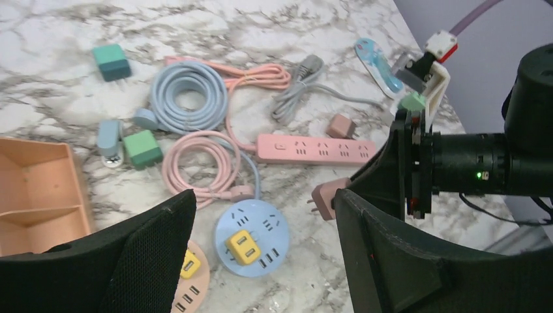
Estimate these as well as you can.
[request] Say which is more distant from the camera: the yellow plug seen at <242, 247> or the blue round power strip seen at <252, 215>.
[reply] Between the yellow plug seen at <242, 247> and the blue round power strip seen at <252, 215>, the object deeper in the scene is the blue round power strip.
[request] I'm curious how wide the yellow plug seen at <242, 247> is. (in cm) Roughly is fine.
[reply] The estimated width of the yellow plug seen at <242, 247> is 3 cm.
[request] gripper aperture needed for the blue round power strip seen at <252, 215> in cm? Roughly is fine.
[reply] The breadth of the blue round power strip seen at <252, 215> is about 11 cm.
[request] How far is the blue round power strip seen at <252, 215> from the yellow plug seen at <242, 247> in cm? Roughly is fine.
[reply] The estimated distance from the yellow plug seen at <242, 247> to the blue round power strip seen at <252, 215> is 7 cm.
